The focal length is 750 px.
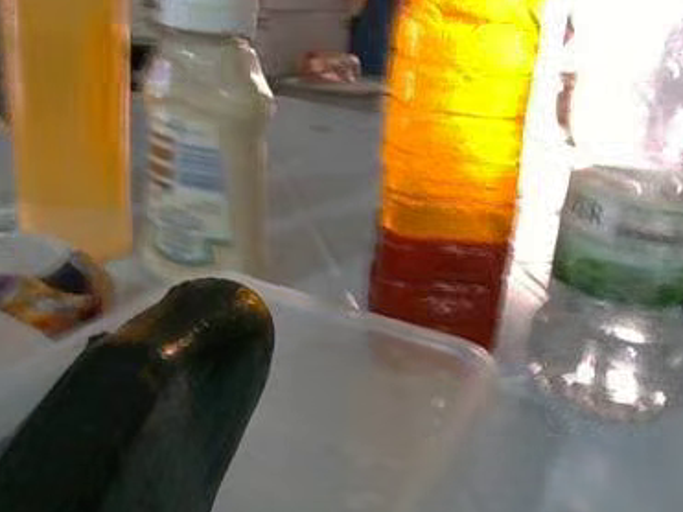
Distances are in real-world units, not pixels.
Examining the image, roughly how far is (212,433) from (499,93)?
222 millimetres

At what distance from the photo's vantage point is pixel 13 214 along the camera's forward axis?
1.328 ft

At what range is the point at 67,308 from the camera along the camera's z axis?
0.882ft

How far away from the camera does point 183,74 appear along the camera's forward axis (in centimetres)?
32.4

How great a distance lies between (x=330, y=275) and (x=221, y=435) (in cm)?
32.1

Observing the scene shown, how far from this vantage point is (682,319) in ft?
0.873

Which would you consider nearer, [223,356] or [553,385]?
[223,356]

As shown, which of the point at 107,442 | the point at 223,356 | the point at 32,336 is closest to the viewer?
the point at 107,442

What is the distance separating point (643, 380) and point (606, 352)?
0.018m

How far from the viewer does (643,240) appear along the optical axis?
0.262 m

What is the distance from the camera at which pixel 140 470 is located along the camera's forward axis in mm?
67

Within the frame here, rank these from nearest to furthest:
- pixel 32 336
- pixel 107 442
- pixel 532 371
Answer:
pixel 107 442, pixel 32 336, pixel 532 371

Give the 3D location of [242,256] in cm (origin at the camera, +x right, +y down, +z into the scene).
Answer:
(-4.4, 0.1, 34.5)

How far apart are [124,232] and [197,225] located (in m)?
0.054

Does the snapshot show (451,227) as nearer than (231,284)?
No

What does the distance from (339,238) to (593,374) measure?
0.682ft

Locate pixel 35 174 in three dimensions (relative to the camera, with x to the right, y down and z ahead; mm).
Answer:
(-140, -37, 366)

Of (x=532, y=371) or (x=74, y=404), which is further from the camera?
(x=532, y=371)

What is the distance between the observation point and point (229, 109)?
322 mm

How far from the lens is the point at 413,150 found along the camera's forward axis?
0.293m

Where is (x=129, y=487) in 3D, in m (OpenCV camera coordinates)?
(-0.018, 0.020, 0.065)

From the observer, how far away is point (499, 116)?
0.283 m

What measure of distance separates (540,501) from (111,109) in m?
0.257
